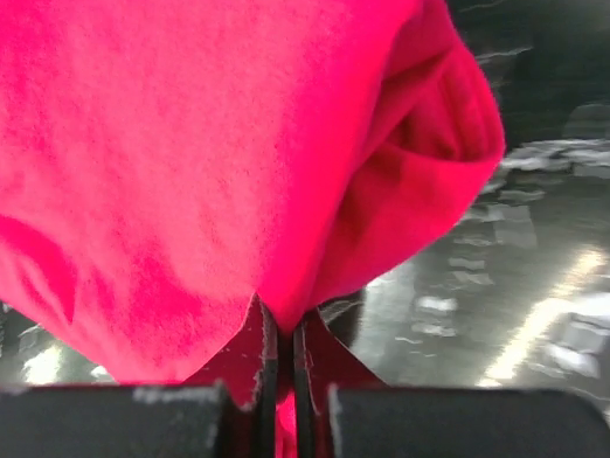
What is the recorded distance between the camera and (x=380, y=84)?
117mm

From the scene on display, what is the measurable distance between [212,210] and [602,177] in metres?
0.137

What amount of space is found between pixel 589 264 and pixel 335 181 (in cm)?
11.5

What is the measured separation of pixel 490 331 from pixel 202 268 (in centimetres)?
12.3

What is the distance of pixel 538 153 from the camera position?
6.57 inches

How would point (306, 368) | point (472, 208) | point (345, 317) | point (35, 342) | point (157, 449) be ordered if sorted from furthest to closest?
point (35, 342)
point (345, 317)
point (472, 208)
point (306, 368)
point (157, 449)

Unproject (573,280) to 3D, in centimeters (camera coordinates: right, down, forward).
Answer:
(10.3, 2.0, 17.8)

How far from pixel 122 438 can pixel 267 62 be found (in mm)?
114

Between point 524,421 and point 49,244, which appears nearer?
point 524,421

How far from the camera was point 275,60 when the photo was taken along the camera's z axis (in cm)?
12.6

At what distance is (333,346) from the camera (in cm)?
9.7

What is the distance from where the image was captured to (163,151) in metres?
0.153

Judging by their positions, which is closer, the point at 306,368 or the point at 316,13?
the point at 306,368

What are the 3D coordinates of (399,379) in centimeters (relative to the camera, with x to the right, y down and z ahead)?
(4.4, 7.0, 21.2)

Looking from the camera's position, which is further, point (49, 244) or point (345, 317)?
point (345, 317)

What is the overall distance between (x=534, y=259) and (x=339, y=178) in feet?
0.333

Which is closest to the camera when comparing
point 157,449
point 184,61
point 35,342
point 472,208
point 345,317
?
point 157,449

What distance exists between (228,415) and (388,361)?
18.2cm

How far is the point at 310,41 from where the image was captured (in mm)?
120

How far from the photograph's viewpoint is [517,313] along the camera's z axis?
7.38 inches

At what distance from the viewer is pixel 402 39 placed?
0.115 metres

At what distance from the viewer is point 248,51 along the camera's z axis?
131mm

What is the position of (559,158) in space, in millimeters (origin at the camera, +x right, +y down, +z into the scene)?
(91, -25, 166)
